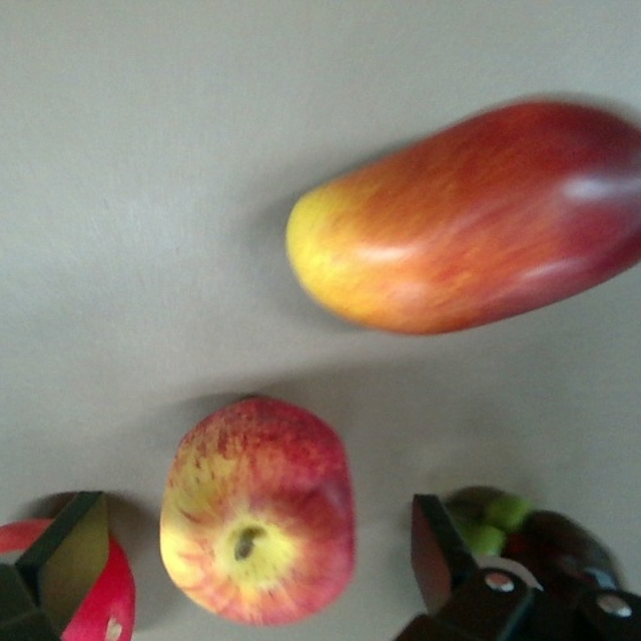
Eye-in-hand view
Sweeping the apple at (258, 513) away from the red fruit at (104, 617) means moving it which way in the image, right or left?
right
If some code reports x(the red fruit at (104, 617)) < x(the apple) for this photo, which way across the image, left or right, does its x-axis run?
right
